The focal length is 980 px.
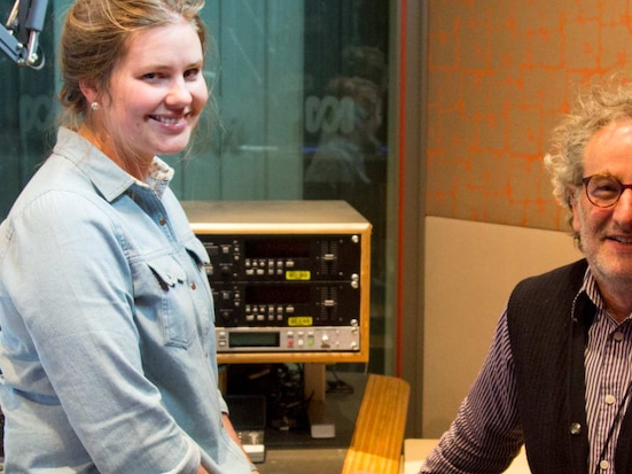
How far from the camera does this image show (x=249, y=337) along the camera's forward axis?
7.03 ft

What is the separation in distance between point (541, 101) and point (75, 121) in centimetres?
155

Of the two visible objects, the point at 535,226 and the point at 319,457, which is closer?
the point at 319,457

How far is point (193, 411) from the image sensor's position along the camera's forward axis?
1408 mm

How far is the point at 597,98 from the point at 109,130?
757 millimetres

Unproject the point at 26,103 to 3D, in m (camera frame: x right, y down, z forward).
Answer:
(-0.88, -0.41, 3.06)

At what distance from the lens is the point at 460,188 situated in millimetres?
2868

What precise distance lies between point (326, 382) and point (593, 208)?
1184 mm

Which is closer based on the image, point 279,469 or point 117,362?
point 117,362

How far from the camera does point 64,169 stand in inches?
52.2

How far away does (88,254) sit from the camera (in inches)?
49.2

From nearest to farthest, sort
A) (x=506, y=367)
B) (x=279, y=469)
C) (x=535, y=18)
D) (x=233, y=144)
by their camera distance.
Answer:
1. (x=506, y=367)
2. (x=279, y=469)
3. (x=535, y=18)
4. (x=233, y=144)

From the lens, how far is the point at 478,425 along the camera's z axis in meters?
1.69

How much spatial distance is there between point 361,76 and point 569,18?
31.5 inches

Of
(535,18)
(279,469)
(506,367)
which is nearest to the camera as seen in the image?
(506,367)

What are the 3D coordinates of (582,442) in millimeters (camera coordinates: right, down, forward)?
(395, 305, 1443)

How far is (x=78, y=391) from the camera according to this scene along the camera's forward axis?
48.9 inches

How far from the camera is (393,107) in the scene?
3.08m

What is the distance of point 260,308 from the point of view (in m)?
2.11

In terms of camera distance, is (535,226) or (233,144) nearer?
(535,226)

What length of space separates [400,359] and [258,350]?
1.06 m

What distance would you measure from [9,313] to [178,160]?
1874 millimetres

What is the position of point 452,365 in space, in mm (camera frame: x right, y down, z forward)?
(412, 388, 2952)
